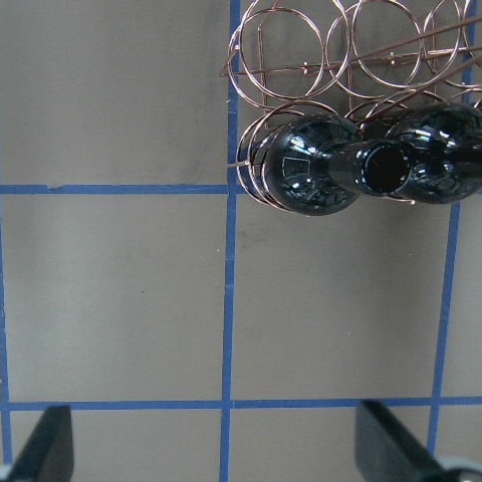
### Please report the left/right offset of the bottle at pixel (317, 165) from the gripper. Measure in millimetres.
80 right

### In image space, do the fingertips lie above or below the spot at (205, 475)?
above

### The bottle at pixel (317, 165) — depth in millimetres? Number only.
303

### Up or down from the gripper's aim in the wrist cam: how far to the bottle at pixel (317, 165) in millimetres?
95 up

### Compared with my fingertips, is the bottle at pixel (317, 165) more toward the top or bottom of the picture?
top

